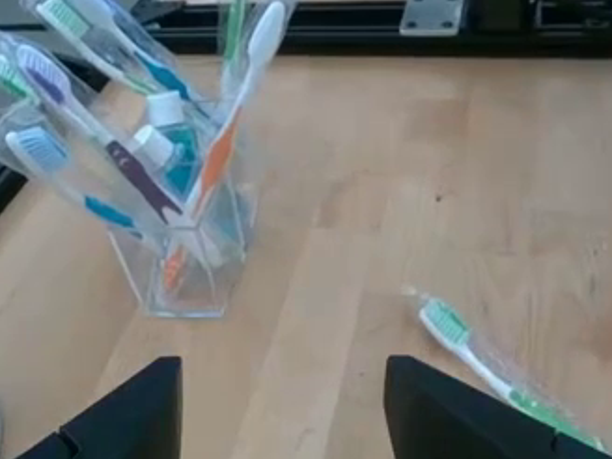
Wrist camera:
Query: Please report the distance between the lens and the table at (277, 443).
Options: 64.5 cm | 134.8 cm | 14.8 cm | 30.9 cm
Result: 30.9 cm
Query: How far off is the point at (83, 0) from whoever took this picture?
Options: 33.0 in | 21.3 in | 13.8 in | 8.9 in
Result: 13.8 in
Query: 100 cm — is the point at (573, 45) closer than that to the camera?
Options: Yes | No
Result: Yes
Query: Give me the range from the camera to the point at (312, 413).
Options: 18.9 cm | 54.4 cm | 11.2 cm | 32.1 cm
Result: 32.1 cm
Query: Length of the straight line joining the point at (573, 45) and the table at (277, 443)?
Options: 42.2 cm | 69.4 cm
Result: 42.2 cm
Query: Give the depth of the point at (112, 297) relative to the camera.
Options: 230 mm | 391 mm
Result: 391 mm
